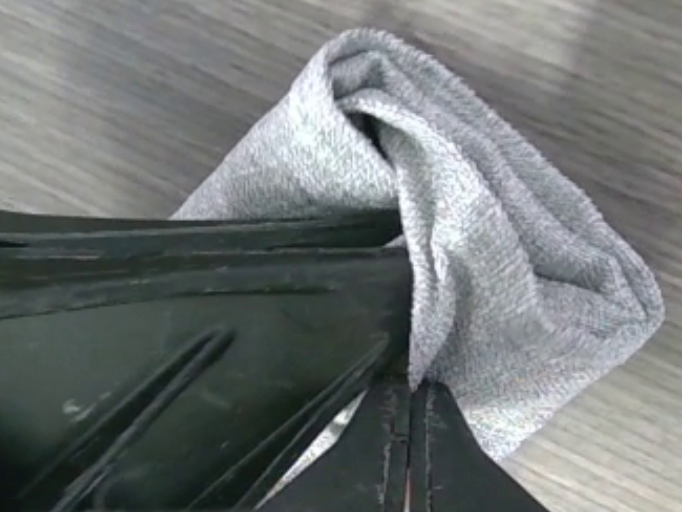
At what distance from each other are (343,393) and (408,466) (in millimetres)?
38

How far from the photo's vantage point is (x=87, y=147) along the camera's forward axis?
19.8cm

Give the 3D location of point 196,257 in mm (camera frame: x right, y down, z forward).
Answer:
(-23, 0, 134)

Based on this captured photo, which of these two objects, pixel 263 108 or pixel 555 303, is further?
pixel 263 108

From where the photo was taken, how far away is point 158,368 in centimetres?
13.0

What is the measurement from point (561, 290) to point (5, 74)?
14.0 centimetres

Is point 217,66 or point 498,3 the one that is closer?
point 498,3

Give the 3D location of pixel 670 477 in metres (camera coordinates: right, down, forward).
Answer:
(0.065, 0.044, 0.155)

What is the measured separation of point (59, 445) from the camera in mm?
129

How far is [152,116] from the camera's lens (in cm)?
18.5

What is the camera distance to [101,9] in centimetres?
18.0

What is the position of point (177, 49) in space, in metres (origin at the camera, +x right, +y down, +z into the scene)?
(-0.033, -0.042, 0.174)

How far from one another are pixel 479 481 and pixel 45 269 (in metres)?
0.072

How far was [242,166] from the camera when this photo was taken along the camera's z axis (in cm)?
14.2

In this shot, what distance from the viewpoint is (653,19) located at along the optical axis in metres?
0.125

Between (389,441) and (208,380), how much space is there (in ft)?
0.123

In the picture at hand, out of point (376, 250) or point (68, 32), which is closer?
point (376, 250)

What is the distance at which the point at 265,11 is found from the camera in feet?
0.525

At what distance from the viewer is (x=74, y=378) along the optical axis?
0.127 m

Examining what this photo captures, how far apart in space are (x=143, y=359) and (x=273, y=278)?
0.023 meters

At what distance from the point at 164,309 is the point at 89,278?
12 millimetres
